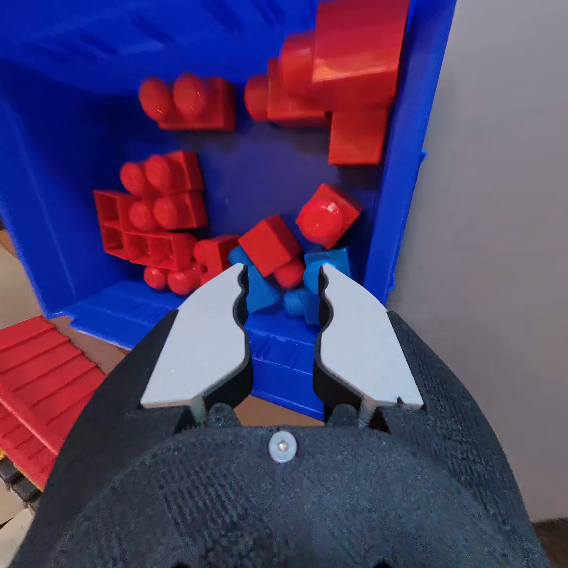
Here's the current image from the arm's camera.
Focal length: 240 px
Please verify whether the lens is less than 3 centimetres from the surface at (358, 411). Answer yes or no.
no
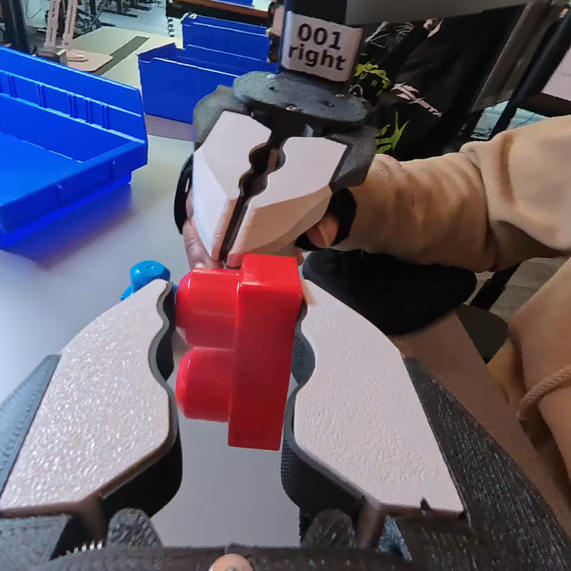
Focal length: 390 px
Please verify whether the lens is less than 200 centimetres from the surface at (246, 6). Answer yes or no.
no
